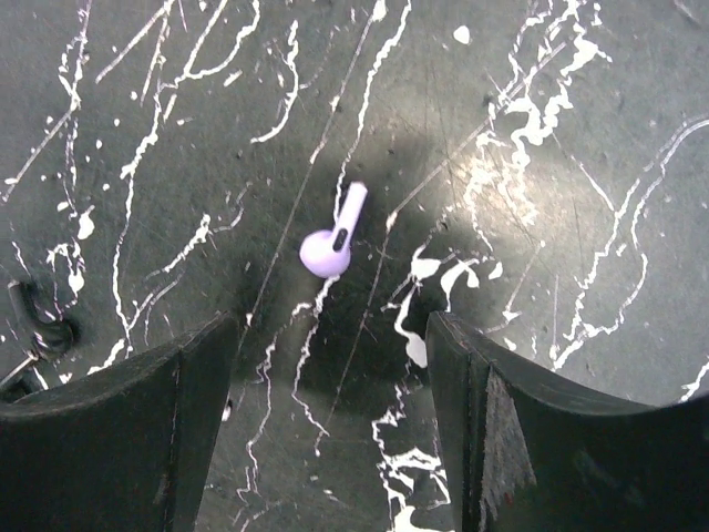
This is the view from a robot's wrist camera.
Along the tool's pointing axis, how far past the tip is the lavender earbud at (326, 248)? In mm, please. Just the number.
13

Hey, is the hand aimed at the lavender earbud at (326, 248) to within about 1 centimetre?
nope

